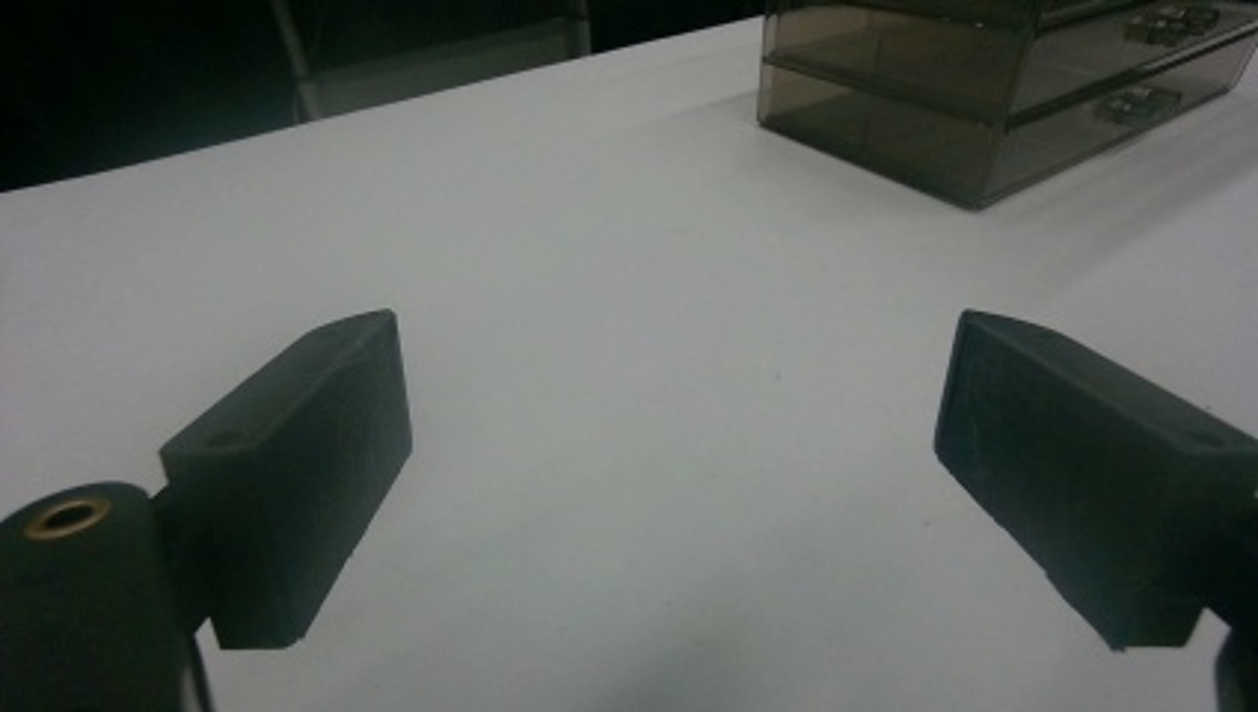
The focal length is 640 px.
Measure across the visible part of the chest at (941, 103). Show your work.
Physical size: about 24.2 cm
Opposite edges: (758, 103), (1206, 103)
Size in the image = 1206 - 758 = 448 px
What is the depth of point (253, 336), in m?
0.216
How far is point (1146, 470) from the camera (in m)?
0.065
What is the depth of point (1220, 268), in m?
0.226
